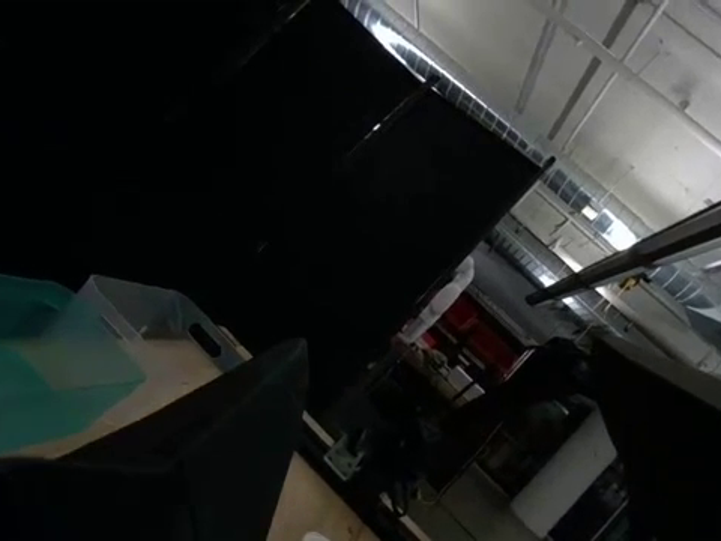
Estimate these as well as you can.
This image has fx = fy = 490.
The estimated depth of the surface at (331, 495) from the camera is 0.688 metres.
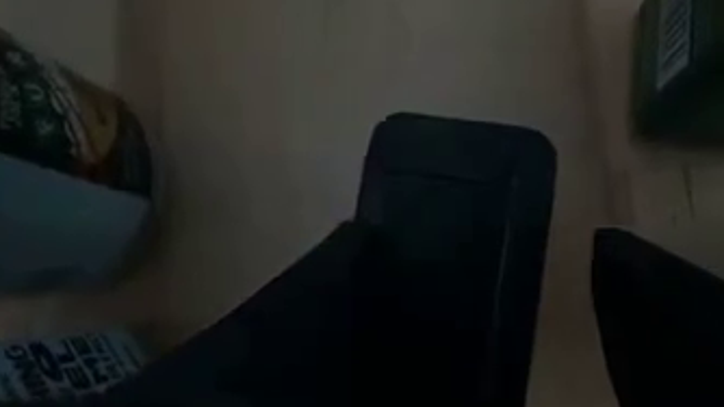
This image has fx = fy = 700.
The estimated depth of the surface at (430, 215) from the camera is 0.109 metres.
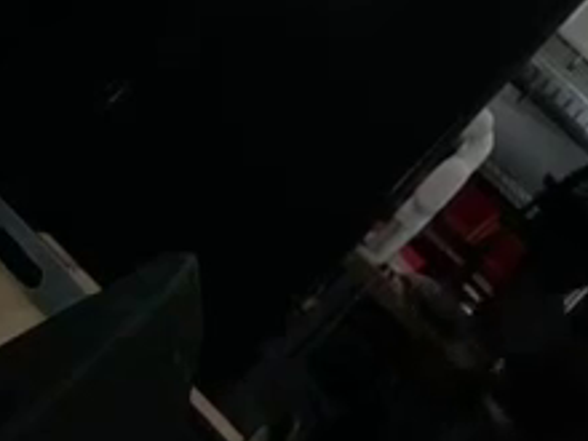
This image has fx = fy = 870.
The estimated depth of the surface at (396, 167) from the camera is 1.592 metres.
